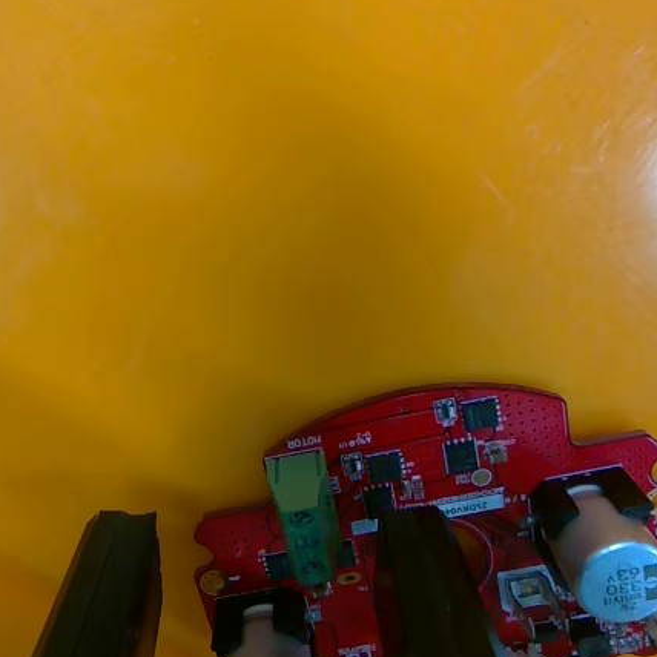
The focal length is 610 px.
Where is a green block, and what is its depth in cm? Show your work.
Position in the image: (304, 501)
Opposite edges: (293, 455), (320, 584)
Size in pixels = √((320 − 293)² + (584 − 455)²) = 132 px
Actual size ≈ 2.4 cm
Distance = focal length × actual size / size in pixels = 610 × 2.4 / 132 = 11.1 cm
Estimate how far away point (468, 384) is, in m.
0.11
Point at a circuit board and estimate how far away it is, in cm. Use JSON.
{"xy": [482, 461], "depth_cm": 11.0}
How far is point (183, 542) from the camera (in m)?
0.12
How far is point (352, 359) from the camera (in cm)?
10.3
